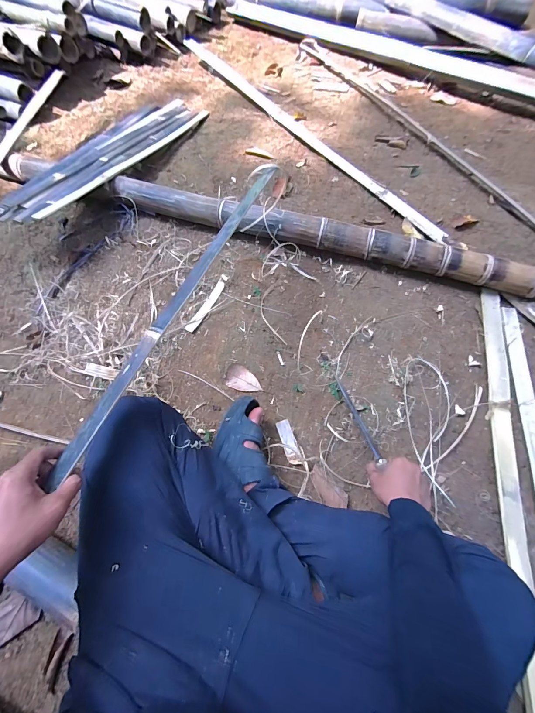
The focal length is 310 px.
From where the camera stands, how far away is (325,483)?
636 mm

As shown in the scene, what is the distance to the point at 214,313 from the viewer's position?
84.1 centimetres

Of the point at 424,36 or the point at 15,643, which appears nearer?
the point at 15,643

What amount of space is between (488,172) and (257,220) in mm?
949

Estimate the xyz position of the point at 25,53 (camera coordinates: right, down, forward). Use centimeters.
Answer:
(-93.8, -117.6, 120.1)

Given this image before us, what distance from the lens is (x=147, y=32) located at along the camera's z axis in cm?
146.5

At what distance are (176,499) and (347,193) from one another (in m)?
1.025

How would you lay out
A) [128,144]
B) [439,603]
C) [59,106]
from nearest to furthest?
[439,603] < [128,144] < [59,106]

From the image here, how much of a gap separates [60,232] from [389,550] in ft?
3.888

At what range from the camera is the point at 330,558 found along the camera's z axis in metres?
0.477

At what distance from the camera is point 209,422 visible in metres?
0.725

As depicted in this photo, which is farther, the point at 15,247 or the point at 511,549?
the point at 15,247

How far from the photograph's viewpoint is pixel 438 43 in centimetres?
151.5

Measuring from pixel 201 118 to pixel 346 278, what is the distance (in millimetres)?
984

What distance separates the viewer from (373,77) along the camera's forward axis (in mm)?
1454

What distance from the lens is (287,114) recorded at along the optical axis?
1242mm

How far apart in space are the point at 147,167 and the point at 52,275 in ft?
1.752

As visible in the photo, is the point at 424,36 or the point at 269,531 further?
the point at 424,36

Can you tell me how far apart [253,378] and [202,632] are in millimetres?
481

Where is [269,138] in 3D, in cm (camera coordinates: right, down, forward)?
(0.6, -84.1, 119.8)

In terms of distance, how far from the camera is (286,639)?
1.280 ft

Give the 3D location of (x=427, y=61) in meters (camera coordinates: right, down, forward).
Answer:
(0.759, -1.395, 1.467)

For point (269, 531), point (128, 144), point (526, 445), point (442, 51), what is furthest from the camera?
point (442, 51)
